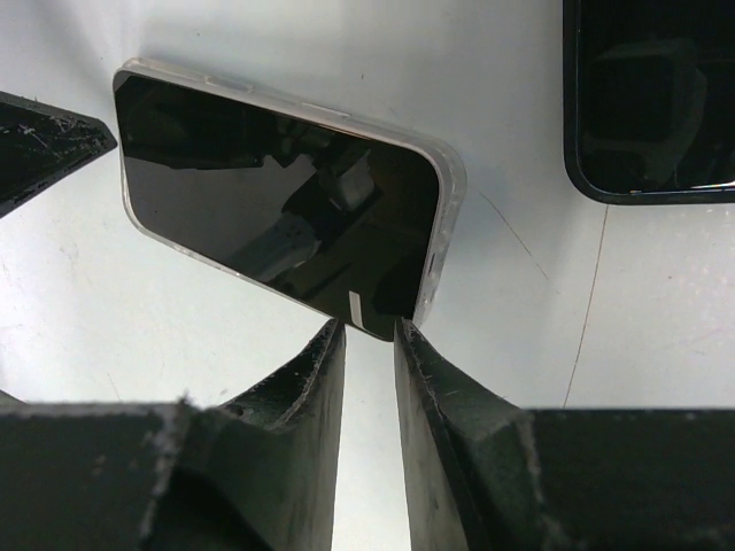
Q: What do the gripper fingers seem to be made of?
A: Black plastic or rubber
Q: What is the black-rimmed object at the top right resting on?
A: It is resting on a white surface.
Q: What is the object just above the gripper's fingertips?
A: Phone
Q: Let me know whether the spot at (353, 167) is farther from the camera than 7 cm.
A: Yes.
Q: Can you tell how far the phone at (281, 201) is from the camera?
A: ~17.2 cm.
